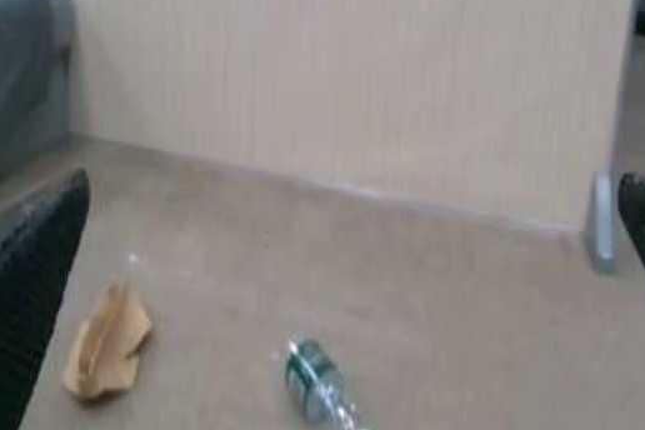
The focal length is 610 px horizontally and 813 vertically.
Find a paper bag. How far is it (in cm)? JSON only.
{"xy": [110, 344], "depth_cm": 80.7}
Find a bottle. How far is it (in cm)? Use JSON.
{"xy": [329, 401], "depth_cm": 71.4}
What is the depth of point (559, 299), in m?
1.013
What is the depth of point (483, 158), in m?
1.260
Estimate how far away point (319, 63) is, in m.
1.305
